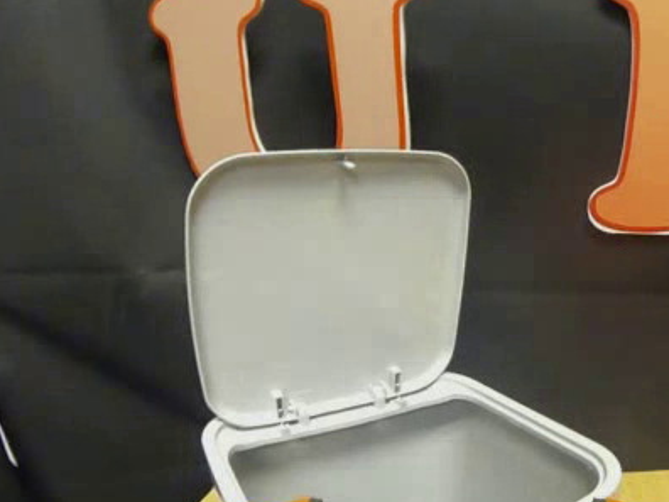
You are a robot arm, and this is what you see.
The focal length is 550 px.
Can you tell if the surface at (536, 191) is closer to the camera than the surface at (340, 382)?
No.
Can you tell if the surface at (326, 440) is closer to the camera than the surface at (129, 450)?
Yes.
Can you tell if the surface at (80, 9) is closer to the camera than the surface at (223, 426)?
No.
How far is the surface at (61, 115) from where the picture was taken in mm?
Roughly 614 mm.
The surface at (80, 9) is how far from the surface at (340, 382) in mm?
Roughly 610 mm.
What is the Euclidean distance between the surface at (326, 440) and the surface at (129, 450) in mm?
Roughly 474 mm.
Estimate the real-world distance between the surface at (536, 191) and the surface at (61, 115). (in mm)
Roughly 580 mm.
